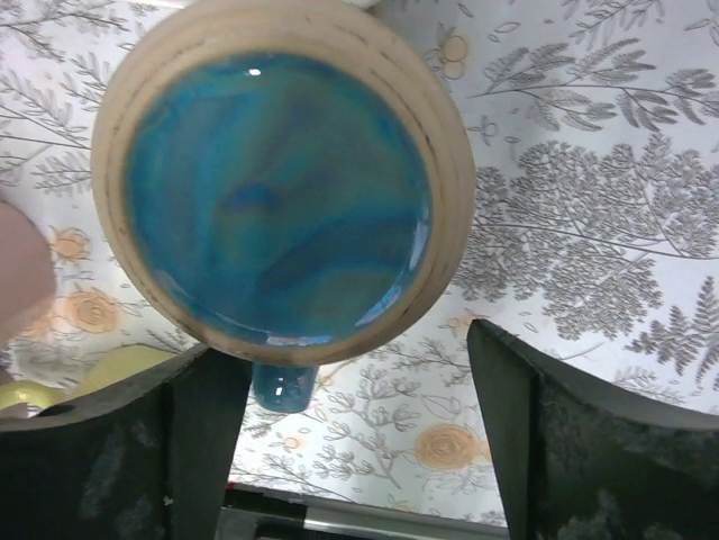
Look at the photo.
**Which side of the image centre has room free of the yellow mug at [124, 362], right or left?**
right

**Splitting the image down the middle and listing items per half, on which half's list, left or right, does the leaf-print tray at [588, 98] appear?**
right

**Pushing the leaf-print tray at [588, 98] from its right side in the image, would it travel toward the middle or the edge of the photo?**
the middle

